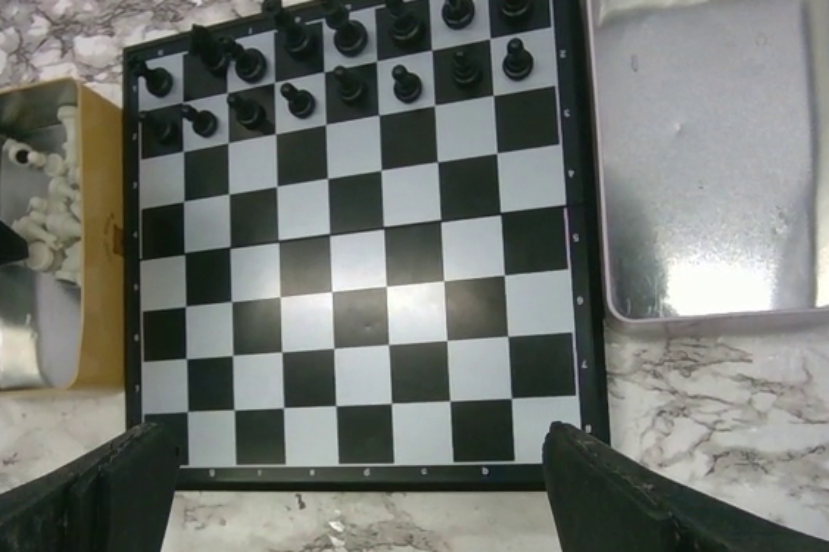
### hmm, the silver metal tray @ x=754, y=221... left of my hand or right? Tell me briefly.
Hmm, right.

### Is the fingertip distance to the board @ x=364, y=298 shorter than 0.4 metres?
Yes

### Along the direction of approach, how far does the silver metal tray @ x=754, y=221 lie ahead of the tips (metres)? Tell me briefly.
0.165 metres.

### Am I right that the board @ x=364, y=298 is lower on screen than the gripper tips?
No.

